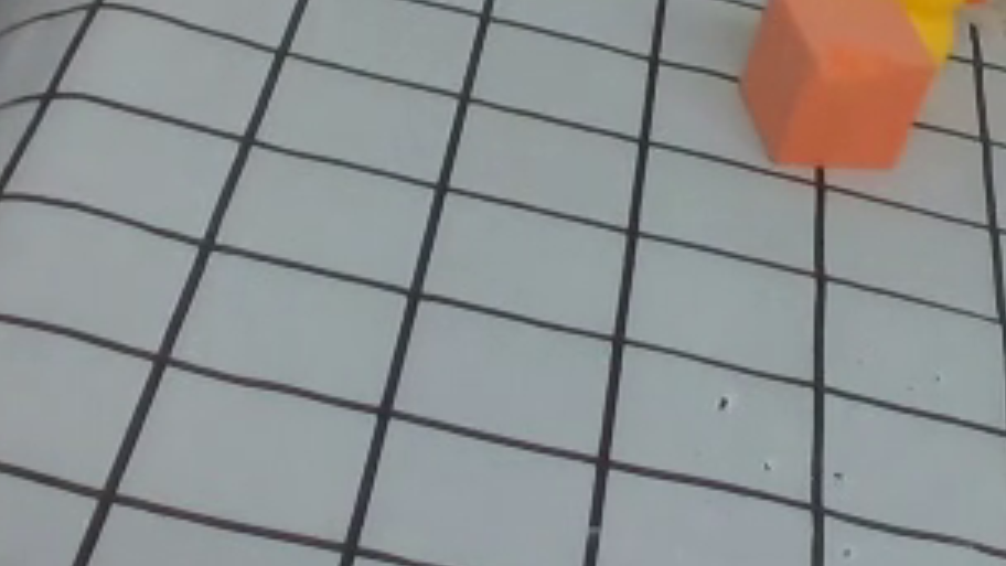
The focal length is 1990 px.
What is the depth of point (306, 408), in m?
0.44
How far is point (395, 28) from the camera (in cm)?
56.0
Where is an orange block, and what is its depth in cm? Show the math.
Pixel: (835, 64)
Edges: (746, 68), (927, 86)
Size in pixels = √((927 − 746)² + (86 − 68)²) = 182 px
Physical size ≈ 5.2 cm
Depth = focal length × physical size ÷ size in pixels = 1990 × 5.2 ÷ 182 = 56.9 cm
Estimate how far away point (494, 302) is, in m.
0.48
